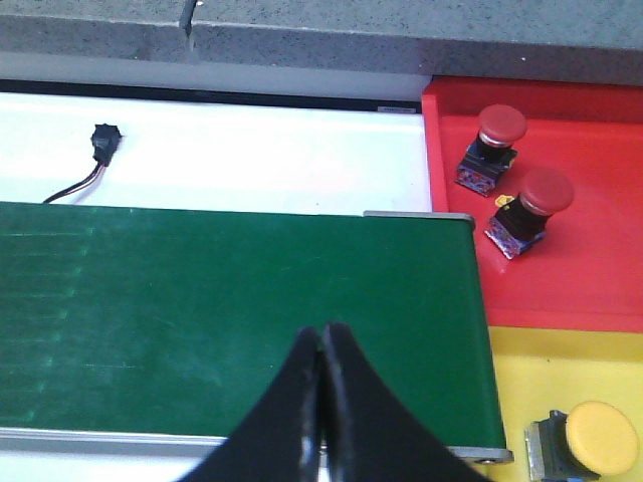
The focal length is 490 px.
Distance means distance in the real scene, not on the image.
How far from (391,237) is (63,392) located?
218 mm

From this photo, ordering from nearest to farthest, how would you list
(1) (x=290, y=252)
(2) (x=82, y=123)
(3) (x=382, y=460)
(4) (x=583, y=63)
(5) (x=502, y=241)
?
(3) (x=382, y=460)
(1) (x=290, y=252)
(5) (x=502, y=241)
(4) (x=583, y=63)
(2) (x=82, y=123)

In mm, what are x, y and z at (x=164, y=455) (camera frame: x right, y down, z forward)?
(-99, 145, 319)

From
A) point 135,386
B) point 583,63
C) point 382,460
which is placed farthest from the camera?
point 583,63

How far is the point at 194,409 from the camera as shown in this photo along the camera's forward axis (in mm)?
275

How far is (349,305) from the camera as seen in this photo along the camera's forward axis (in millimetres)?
311

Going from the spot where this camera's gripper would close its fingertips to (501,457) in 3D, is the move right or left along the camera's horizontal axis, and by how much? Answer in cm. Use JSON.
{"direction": "right", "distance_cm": 9.5}

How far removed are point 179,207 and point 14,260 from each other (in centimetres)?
13.8

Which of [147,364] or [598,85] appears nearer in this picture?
[147,364]

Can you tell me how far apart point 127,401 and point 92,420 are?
0.019m

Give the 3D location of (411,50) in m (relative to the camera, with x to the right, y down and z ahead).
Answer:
(0.079, -0.153, 0.426)

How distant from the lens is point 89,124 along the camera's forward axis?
1.557 ft

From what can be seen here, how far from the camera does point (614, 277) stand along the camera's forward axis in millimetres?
399

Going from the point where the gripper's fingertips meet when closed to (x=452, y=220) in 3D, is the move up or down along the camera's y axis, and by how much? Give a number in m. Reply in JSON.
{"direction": "up", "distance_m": 0.038}

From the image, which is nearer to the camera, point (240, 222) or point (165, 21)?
point (240, 222)

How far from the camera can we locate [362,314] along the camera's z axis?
0.308 metres

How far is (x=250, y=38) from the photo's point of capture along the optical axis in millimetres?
421

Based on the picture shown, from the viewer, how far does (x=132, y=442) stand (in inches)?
10.60

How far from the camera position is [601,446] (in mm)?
262

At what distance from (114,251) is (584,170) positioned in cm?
40.7

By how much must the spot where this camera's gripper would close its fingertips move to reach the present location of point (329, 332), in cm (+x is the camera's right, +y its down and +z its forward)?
(-0.1, -1.0, -0.9)

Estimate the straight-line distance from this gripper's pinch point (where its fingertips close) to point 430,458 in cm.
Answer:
5.4

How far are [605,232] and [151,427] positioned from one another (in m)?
0.380

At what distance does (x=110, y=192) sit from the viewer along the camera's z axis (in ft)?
1.427

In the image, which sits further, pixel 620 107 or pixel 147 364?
pixel 620 107

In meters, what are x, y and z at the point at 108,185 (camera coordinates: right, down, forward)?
(-0.186, -0.039, 0.439)

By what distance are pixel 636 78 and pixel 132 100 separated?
18.40 inches
